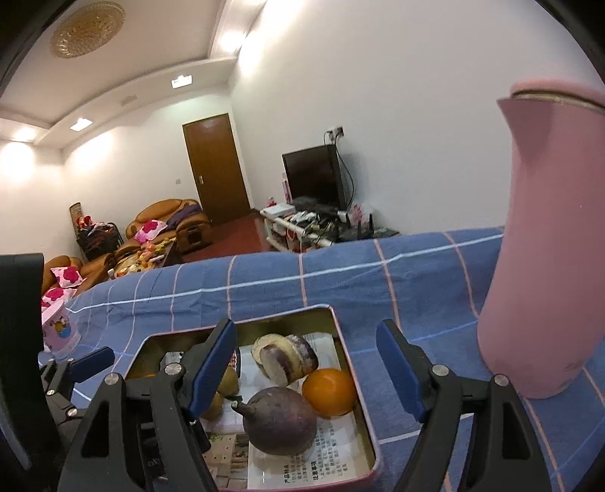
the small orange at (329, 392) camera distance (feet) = 0.4
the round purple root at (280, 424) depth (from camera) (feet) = 0.4
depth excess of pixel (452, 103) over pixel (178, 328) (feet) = 1.3
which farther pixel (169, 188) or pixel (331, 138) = pixel (169, 188)
